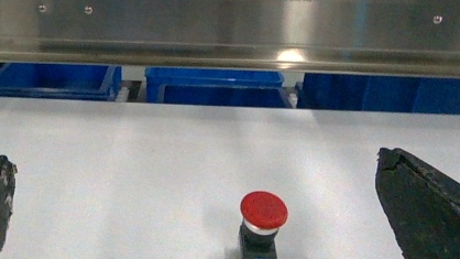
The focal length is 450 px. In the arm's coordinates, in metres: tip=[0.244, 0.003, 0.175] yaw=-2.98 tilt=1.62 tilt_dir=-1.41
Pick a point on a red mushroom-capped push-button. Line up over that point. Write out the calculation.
Red mushroom-capped push-button: pixel (261, 233)
Where the gripper would land: below the image
Offset right in the image ~ 0.074 m
Offset up in the image ~ 0.172 m
Image right, in the arm's axes = (cos(yaw), sin(yaw)) = (cos(-2.98), sin(-2.98)) = (-0.987, -0.161)
Image up, in the arm's axes = (-sin(yaw), cos(yaw)) = (0.161, -0.987)
Move = offset right * image right + offset up * image up = 0.074 * (-0.987, -0.161) + 0.172 * (0.161, -0.987) = (-0.045, -0.182) m
Goal = tip + move = (0.244, 0.003) + (-0.045, -0.182) = (0.199, -0.179) m
Distance to move = sqrt((-0.045)**2 + (-0.182)**2) = 0.187 m
Lined up already (within 0.02 m)? 0.187 >= 0.02, so no
